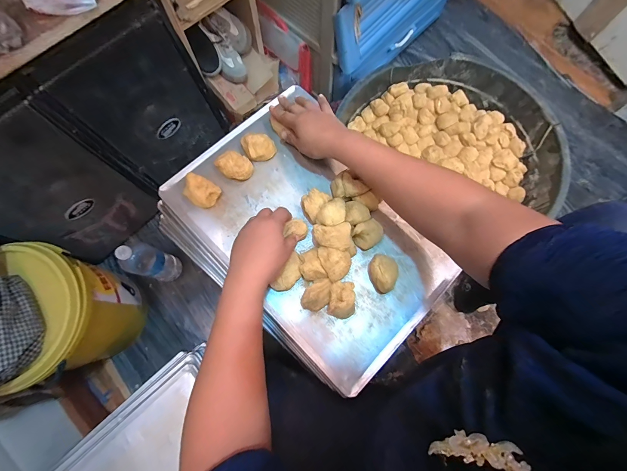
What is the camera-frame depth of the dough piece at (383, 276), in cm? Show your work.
Edges: (383, 254), (383, 294)
True span parallel to the image plane ≈ 6.3 cm
Apparent span = 294 - 254 = 40 px
Focal length ≈ 290 px
Distance from the camera = focal length * true span / apparent span = 290 * 6.3 / 40 = 45.7 cm
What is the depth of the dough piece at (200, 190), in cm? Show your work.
Edges: (185, 177), (219, 198)
True span parallel to the image plane ≈ 6.6 cm
Apparent span = sqrt((219 - 185)^2 + (198 - 177)^2) = 40 px
Distance from the camera = focal length * true span / apparent span = 290 * 6.6 / 40 = 47.9 cm
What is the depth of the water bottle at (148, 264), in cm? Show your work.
Edges: (114, 252), (182, 269)
True span parallel to the image plane ≈ 18.8 cm
Apparent span = sqrt((182 - 114)^2 + (269 - 252)^2) = 70 px
Distance from the camera = focal length * true span / apparent span = 290 * 18.8 / 70 = 77.9 cm
